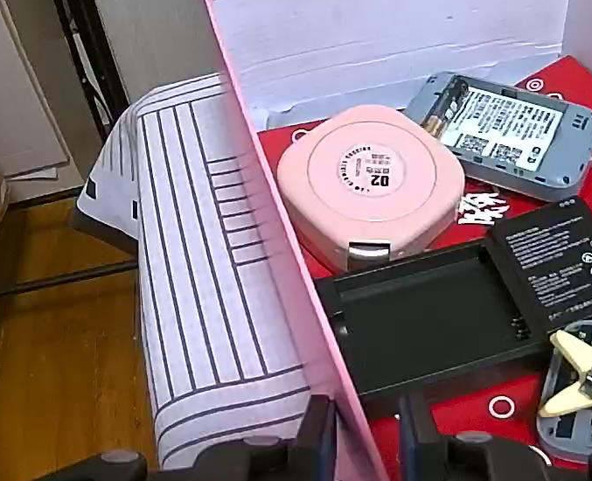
What's the length of the vector from the point at [107, 48] to the point at [514, 166]? (Unit: meters) Reply in plain English. Around 0.909 m.
Give me the depth of the point at [56, 215]. (Unit: meters) Reply in plain English. 1.328 m.
Find which of the point at [400, 53] and the point at [107, 48] lies farther from the camera. Reply in plain English. Probably the point at [107, 48].
What is the depth value of the point at [51, 30]? (Unit: meters) Reply in plain English. Close to 1.186 m.
How far is it from the point at [51, 30] over to the point at [56, 215]? (Unit: meters) Reply in plain English. Straight line: 0.386 m.
